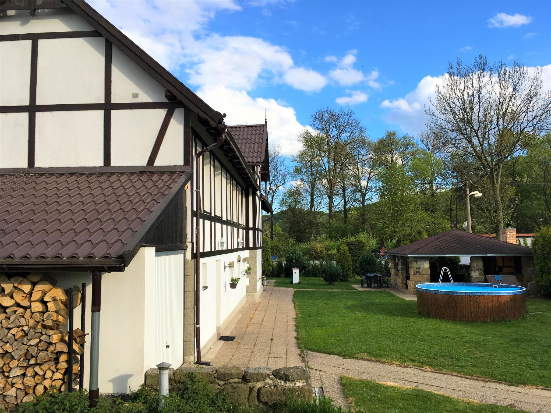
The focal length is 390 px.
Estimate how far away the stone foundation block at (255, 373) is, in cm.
510.9
